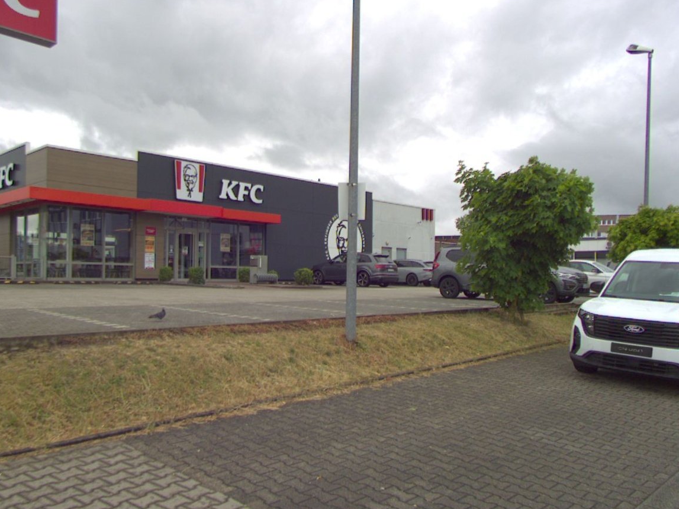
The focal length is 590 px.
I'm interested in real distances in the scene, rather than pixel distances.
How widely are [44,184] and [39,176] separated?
2.07 feet

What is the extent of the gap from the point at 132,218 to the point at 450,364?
20.2 m

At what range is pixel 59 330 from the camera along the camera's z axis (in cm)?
647

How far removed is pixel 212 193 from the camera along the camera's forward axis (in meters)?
28.2

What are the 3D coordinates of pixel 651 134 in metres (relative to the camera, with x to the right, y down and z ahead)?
(9.07, -3.40, 18.68)

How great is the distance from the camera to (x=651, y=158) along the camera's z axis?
18651 mm

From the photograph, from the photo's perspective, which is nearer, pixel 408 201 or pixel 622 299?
pixel 622 299

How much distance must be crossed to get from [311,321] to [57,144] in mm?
18459

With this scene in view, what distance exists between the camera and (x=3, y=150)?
25.2 meters

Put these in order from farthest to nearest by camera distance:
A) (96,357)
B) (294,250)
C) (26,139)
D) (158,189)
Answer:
(294,250)
(158,189)
(26,139)
(96,357)

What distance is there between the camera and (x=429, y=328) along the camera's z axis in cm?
977

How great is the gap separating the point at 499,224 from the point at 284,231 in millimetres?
21390

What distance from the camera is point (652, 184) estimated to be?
18.7 m

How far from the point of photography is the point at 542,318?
42.6 feet

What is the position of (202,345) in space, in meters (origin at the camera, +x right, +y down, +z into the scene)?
(-1.55, 0.99, 6.48)

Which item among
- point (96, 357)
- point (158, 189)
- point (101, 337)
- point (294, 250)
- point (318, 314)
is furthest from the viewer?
point (294, 250)

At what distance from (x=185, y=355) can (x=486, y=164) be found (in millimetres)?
8086

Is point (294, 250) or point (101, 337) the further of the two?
point (294, 250)

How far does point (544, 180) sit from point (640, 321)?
12.7ft

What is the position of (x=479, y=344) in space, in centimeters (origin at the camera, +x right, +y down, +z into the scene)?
(225, 142, 994)

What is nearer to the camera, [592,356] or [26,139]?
[592,356]

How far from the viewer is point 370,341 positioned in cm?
830

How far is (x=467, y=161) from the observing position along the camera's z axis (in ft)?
39.5
